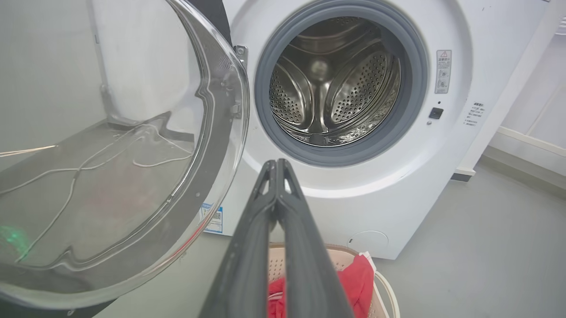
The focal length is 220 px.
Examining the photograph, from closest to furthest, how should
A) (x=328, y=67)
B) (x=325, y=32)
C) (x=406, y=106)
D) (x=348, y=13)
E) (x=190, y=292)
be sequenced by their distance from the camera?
1. (x=348, y=13)
2. (x=406, y=106)
3. (x=190, y=292)
4. (x=325, y=32)
5. (x=328, y=67)

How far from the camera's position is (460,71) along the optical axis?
0.397 m

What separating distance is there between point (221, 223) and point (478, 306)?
77.3cm

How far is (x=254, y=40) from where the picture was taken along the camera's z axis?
406 millimetres

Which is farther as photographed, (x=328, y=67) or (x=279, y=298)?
(x=328, y=67)

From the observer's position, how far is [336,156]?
516 mm

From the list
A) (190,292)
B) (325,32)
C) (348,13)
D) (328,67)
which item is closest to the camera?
(348,13)

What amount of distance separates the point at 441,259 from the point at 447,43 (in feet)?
2.287

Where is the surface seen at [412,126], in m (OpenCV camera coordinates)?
(0.281, -0.055, 0.462)

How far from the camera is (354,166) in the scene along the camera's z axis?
51.9cm

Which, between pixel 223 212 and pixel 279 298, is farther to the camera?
pixel 223 212

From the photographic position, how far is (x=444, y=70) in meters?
0.401

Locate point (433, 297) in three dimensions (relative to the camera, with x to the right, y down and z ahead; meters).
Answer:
(0.434, 0.415, 0.596)

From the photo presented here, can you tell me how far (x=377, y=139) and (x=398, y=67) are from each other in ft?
0.516

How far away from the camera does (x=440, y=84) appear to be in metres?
0.414

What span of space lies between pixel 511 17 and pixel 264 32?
42.3 cm

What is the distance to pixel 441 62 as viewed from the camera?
395 millimetres

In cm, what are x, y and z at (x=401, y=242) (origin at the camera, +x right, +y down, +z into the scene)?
(34.2, 25.9, 61.3)

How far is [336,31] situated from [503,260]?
3.262 feet

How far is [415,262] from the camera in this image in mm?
691

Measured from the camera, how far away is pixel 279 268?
520 millimetres

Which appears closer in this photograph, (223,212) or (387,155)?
(387,155)

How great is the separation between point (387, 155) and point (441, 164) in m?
0.120
